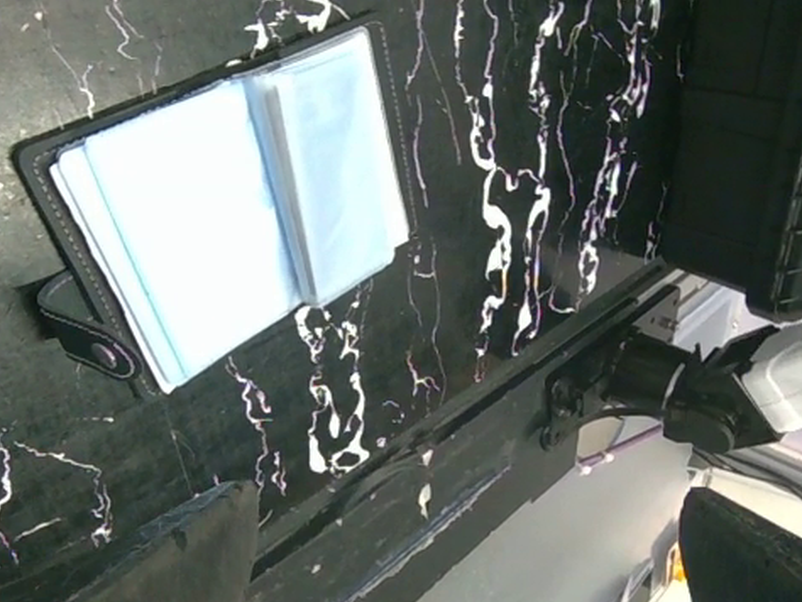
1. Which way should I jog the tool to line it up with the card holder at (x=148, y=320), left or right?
left
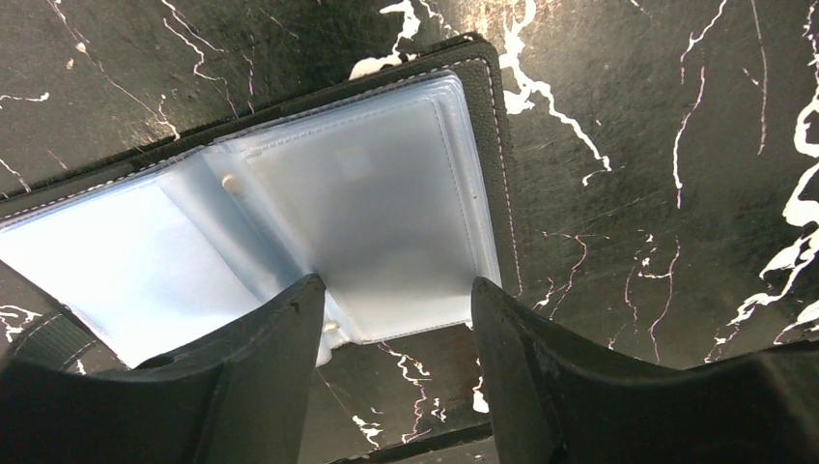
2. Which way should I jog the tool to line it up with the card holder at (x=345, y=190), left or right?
left
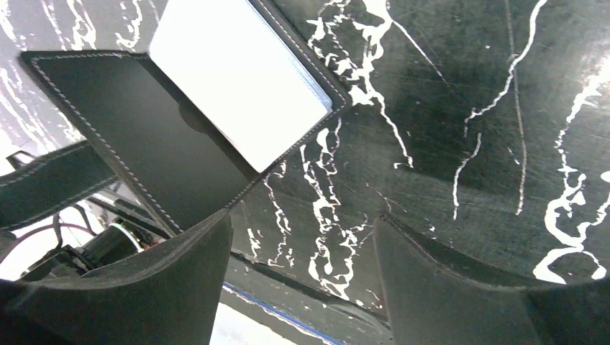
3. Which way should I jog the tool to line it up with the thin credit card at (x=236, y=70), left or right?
left
